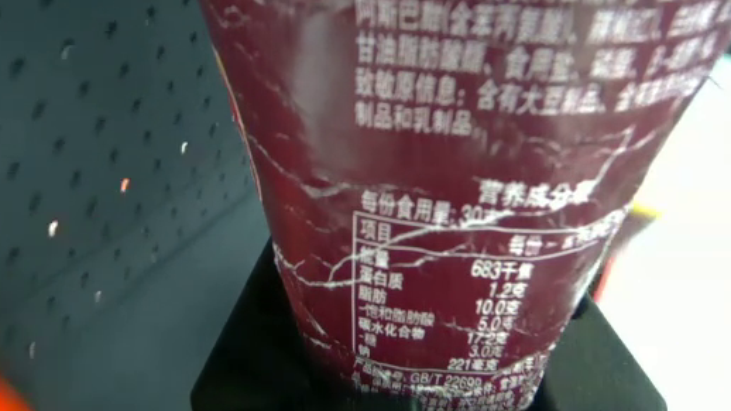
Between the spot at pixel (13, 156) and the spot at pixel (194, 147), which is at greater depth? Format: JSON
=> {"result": "spot at pixel (194, 147)"}
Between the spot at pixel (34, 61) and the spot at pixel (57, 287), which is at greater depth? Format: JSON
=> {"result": "spot at pixel (57, 287)"}
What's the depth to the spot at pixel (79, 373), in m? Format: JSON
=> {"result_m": 0.275}
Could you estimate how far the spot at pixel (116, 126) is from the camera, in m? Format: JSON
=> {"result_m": 0.265}
